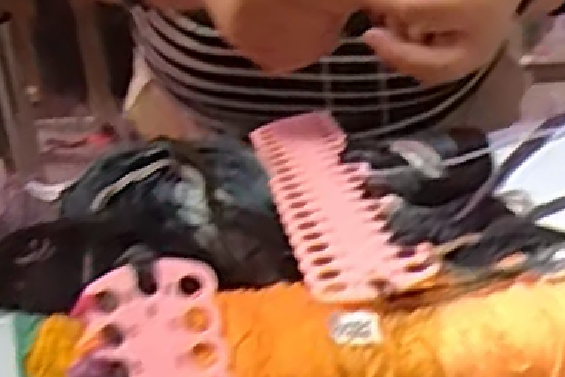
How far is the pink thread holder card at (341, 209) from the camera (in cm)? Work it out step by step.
Endpoints: (310, 112), (381, 298)
Actual size ≈ 12.0 cm
Size in pixels = √((381 - 310)² + (298 - 112)²) = 199 px
Focal length ≈ 920 px
Distance from the camera = focal length × actual size / size in pixels = 920 × 12.0 / 199 = 55.5 cm
